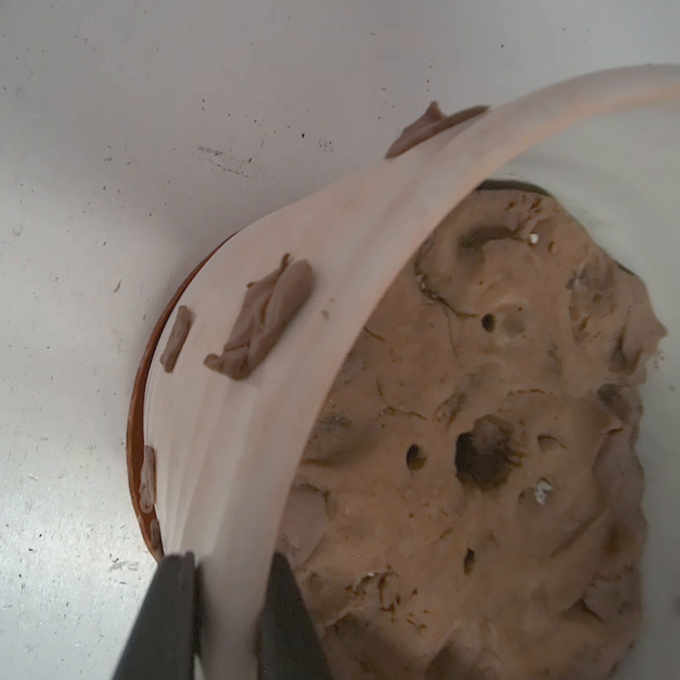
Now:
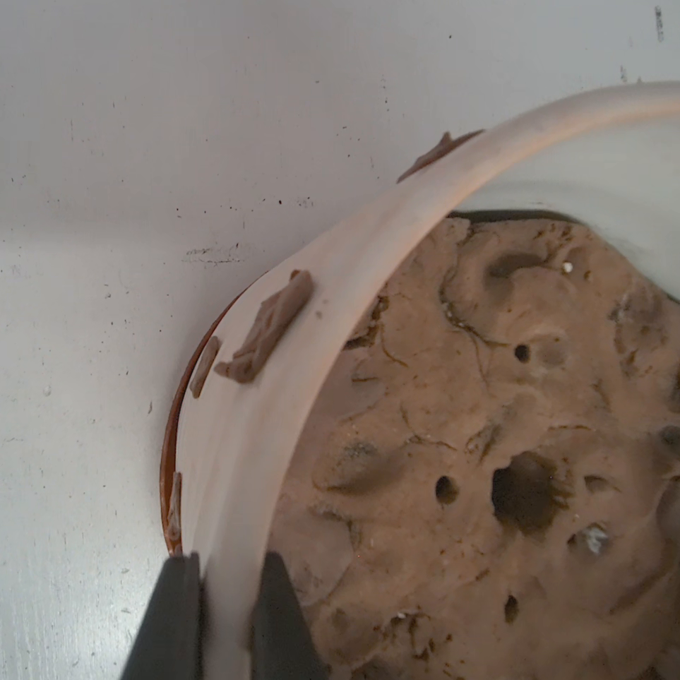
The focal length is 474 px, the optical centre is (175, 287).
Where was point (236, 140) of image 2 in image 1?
[281, 57]
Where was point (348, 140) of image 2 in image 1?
[382, 104]
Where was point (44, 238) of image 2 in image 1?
[60, 73]
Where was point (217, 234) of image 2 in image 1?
[233, 141]
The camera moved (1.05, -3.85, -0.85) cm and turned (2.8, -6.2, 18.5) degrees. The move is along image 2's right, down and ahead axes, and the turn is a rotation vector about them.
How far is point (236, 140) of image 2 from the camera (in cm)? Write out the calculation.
Same point in image 1: (281, 57)
Lens distortion: small, but non-square pixels can throw off triangulation
Depth ≈ 23.7 cm
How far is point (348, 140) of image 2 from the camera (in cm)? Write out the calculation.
Same point in image 1: (382, 104)
Lens distortion: small, but non-square pixels can throw off triangulation
Depth ≈ 24.4 cm
